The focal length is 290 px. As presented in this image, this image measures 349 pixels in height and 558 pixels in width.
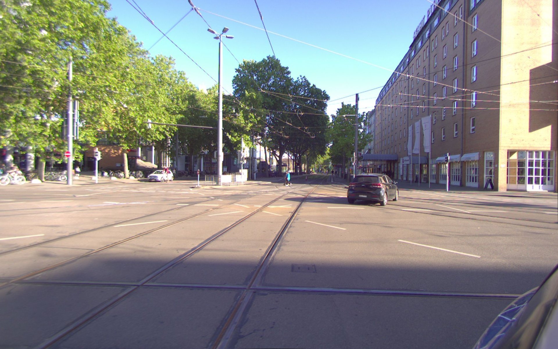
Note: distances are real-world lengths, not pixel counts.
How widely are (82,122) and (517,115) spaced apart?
43.9m

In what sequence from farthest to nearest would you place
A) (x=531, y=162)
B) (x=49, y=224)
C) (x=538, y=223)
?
(x=531, y=162)
(x=538, y=223)
(x=49, y=224)

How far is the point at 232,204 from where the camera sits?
1166cm

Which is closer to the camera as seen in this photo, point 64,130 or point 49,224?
point 49,224

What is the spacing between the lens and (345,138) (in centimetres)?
3390

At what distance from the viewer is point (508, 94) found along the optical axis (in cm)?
2699

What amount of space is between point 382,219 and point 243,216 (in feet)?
13.9

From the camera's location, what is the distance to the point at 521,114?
2696 cm

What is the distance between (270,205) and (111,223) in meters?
5.92

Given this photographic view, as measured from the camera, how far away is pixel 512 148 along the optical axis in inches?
1111

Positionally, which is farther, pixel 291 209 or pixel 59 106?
pixel 59 106

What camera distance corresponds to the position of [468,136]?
33440 millimetres

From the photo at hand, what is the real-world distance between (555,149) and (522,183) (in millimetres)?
4323

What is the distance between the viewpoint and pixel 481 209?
11322 mm

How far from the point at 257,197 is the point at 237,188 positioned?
26.7 feet

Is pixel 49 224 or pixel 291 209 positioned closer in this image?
pixel 49 224

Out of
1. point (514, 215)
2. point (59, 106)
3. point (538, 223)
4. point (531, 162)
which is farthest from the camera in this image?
point (59, 106)

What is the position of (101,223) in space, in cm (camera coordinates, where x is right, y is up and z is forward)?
(-437, -127, 726)

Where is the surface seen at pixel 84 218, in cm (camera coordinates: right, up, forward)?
(-518, -124, 783)

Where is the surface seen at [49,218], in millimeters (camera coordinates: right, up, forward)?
(-6032, -1218, 7710)

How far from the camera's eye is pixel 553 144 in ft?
88.2

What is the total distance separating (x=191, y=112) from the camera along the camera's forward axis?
55.5m

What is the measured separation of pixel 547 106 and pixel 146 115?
140 feet
